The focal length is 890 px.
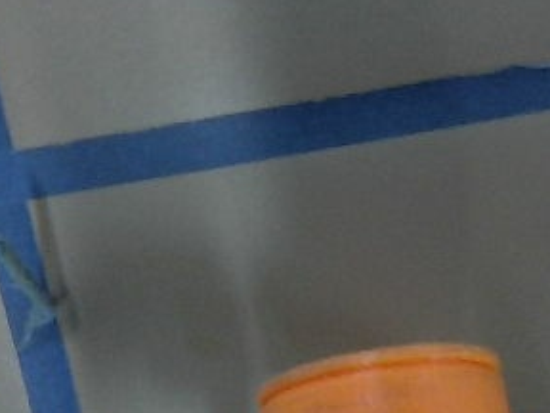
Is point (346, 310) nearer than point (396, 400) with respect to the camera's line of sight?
No

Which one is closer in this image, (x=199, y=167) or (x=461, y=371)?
(x=461, y=371)

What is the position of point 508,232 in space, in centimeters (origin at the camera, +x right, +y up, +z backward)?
(4.8, -0.5, -17.7)

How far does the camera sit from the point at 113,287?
18.8 cm

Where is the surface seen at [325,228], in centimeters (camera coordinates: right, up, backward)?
(1.0, -0.4, -18.1)

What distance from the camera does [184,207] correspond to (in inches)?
7.23

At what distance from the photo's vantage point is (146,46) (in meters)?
0.180

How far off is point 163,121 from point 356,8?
44 mm

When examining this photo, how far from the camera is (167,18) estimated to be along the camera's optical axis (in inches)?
7.04

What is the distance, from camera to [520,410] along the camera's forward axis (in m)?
0.181

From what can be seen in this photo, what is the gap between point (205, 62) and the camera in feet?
0.588

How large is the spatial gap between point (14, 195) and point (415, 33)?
8.7cm

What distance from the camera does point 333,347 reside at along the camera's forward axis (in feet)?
0.605

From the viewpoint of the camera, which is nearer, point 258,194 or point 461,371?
point 461,371

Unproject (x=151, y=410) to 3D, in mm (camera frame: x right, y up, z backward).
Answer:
(-26, -43, -191)

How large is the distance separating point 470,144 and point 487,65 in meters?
0.016

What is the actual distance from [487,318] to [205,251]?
60 millimetres

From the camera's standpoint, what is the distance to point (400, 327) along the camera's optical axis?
7.17 inches

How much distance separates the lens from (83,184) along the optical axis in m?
0.185

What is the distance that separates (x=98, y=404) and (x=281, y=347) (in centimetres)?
4.1
